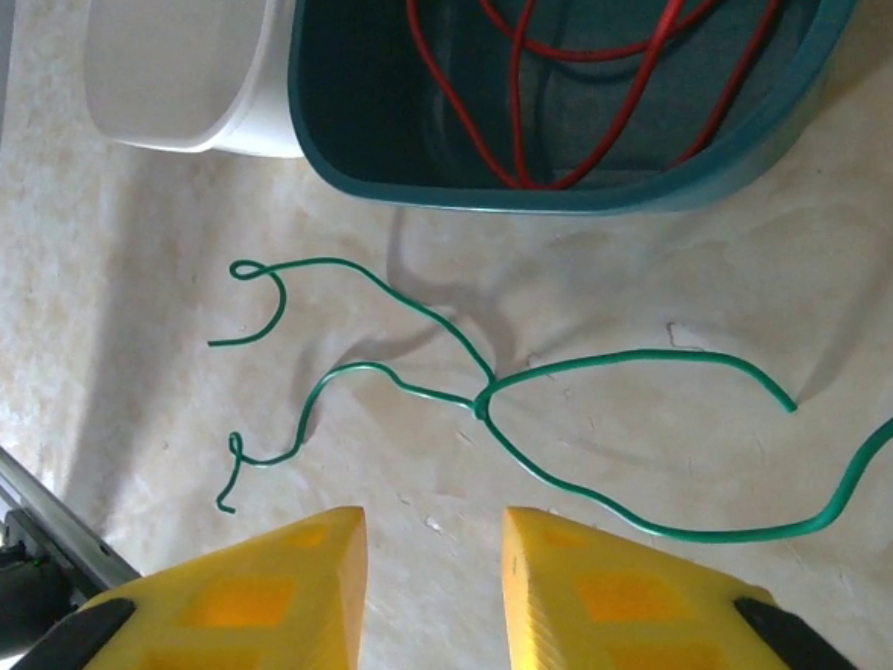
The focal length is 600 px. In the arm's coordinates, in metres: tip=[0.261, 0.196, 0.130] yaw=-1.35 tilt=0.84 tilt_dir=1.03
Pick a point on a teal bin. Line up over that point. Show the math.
Teal bin: at (381, 136)
Where the gripper would land: (672, 450)
Gap right in the image ≈ -0.091 m
Gap up in the image ≈ 0.112 m
Image right, in the arm's axes = (cos(yaw), sin(yaw)) = (cos(-1.35), sin(-1.35)) = (0.219, -0.976)
Image up, in the arm's axes = (-sin(yaw), cos(yaw)) = (0.976, 0.219)
Move = gap right × image right + gap up × image up = -0.091 × (0.219, -0.976) + 0.112 × (0.976, 0.219) = (0.089, 0.113) m
New position = tip + move = (0.261, 0.196) + (0.089, 0.113) = (0.350, 0.309) m
Length of the move = √(0.089² + 0.113²) = 0.144 m
Lined up to begin with (within 0.02 m)? 0.144 ≥ 0.02, so no
